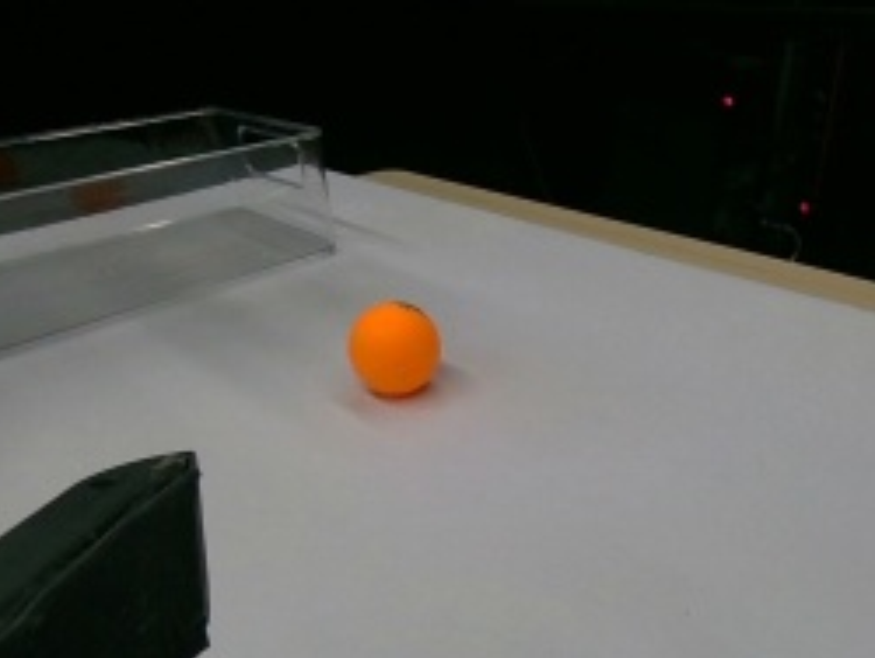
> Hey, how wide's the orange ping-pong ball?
Approx. 0.039m
